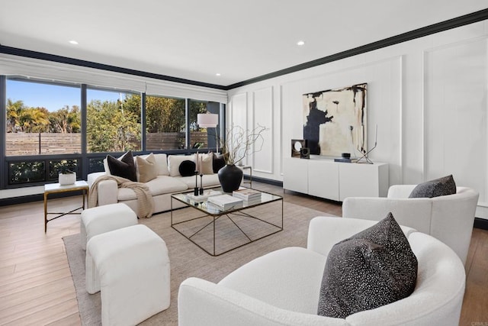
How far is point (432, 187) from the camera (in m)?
1.90
